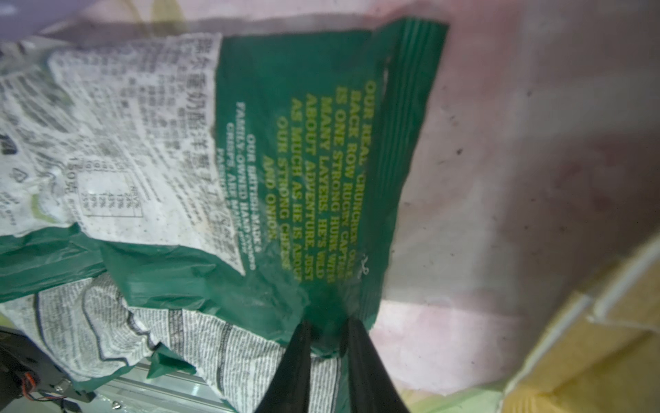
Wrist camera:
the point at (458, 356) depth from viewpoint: 11.1 cm
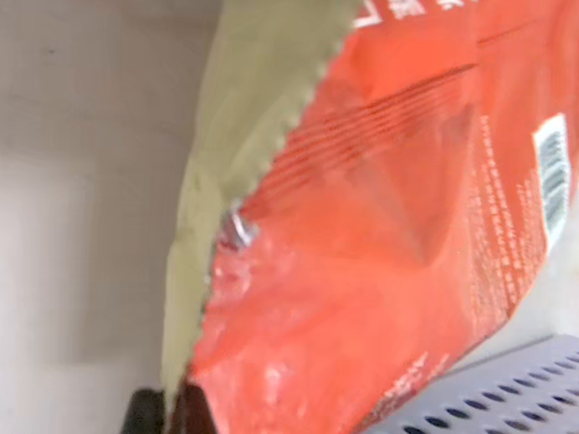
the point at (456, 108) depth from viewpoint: 18.7 cm
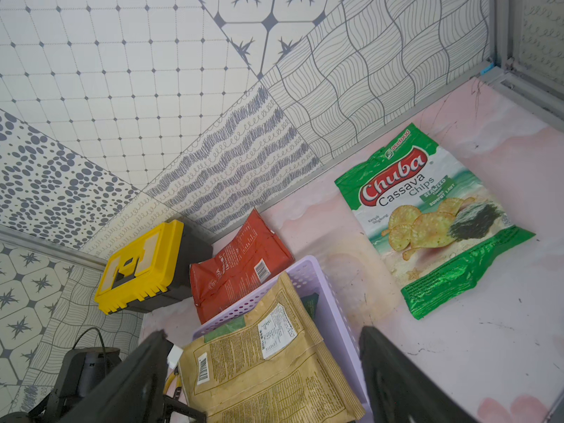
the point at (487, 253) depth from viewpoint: 34.2 cm
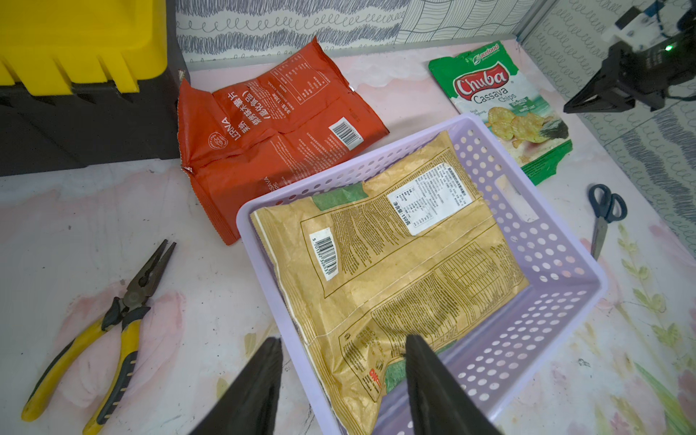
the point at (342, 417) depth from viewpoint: 20.8 cm
